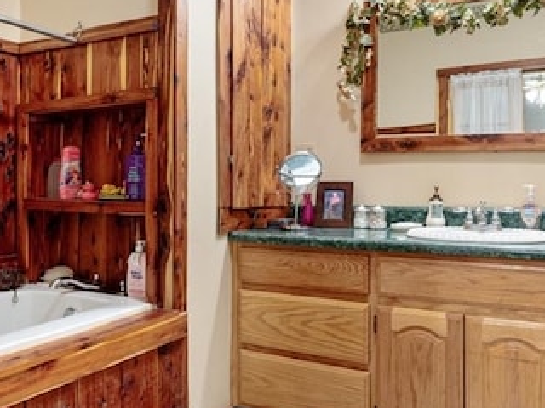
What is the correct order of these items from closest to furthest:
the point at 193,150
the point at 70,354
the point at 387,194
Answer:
the point at 70,354
the point at 193,150
the point at 387,194

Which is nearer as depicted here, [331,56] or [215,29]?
[215,29]

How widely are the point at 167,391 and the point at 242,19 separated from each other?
1.62 m

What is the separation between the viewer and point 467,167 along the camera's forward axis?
2.12 m

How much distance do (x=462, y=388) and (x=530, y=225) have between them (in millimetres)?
741

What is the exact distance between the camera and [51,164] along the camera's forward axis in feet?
7.59

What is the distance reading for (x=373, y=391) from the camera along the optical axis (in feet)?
6.06

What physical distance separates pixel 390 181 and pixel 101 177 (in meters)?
1.36

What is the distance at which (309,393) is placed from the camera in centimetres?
198

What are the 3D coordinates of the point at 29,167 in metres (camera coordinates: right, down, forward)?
(-1.12, -0.18, 2.31)

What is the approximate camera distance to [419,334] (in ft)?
5.70

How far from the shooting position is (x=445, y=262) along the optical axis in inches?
66.0

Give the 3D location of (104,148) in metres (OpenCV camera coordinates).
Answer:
(-0.75, -0.25, 2.20)

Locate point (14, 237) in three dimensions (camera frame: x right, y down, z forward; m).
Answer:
(-1.19, 0.15, 2.32)

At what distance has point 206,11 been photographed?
6.61 ft

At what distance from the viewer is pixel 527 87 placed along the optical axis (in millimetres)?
1980

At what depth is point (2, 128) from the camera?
7.45 feet

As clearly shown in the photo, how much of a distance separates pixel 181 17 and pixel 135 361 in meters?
1.29

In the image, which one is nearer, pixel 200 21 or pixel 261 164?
pixel 200 21

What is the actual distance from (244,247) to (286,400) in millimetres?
673

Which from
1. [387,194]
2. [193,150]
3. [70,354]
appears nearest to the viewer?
[70,354]

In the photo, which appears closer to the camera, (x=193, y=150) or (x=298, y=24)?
(x=193, y=150)

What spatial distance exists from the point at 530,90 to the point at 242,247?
4.70ft
